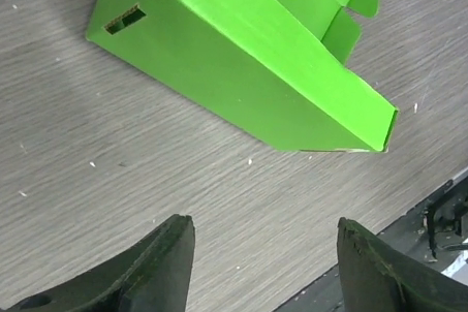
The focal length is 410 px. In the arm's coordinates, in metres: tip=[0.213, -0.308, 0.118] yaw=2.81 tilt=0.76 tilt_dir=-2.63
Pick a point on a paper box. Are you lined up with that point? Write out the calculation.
Paper box: pixel (232, 17)
Where the gripper would land if it went straight down: (167, 156)
Offset right in the picture ≈ -0.001 m
Offset up in the picture ≈ 0.071 m
Picture right, in the arm's axes = (cos(yaw), sin(yaw)) = (cos(2.81), sin(2.81)) = (-0.946, 0.326)
Picture up, in the arm's axes = (-sin(yaw), cos(yaw)) = (-0.326, -0.946)
Move = offset right * picture right + offset up * picture up = -0.001 * (-0.946, 0.326) + 0.071 * (-0.326, -0.946) = (-0.022, -0.067) m
Goal = tip + move = (0.213, -0.308) + (-0.022, -0.067) = (0.191, -0.375) m
Distance to move = sqrt((-0.022)^2 + (-0.067)^2) = 0.071 m
Lined up (within 0.02 m)? 0.071 >= 0.02, so no
